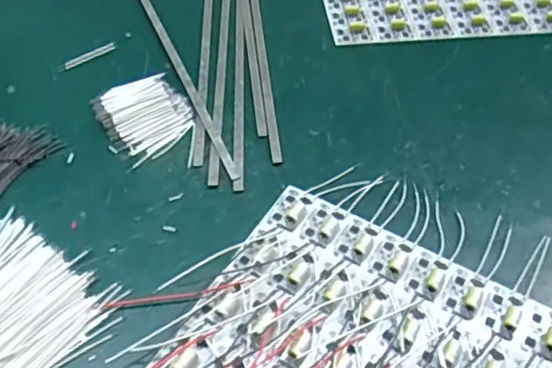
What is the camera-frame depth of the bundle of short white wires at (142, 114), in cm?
40.8
